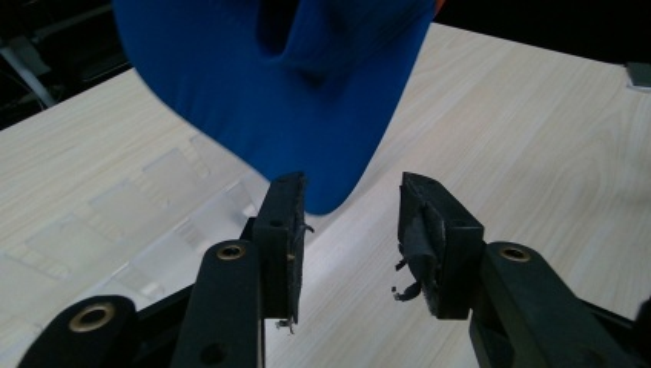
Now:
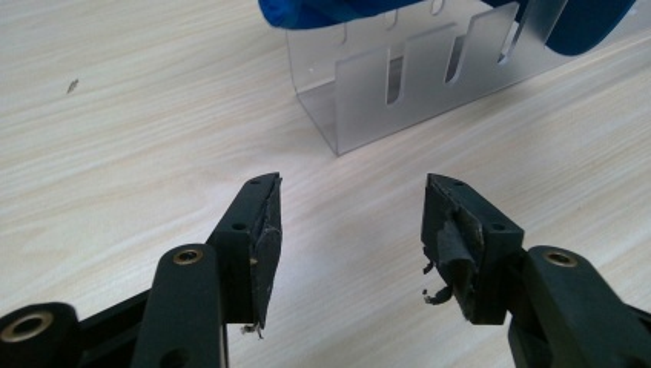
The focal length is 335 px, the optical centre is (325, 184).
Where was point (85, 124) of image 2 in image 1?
out of view
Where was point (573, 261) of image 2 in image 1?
on the gripper
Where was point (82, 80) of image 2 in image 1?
out of view
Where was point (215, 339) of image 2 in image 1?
on the gripper
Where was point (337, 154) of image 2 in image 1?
out of view
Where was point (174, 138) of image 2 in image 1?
out of view
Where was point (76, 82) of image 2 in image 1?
out of view
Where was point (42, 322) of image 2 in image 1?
on the gripper
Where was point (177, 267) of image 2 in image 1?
on the gripper
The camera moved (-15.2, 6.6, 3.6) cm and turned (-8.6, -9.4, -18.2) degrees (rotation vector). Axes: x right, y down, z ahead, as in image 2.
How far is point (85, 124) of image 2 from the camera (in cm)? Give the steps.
Match in image 1: out of view, so can't triangulate
Estimated depth ≈ 22.7 cm
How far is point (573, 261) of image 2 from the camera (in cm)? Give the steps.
Match in image 1: it moves with the camera, so can't triangulate
Estimated depth ≈ 6.6 cm
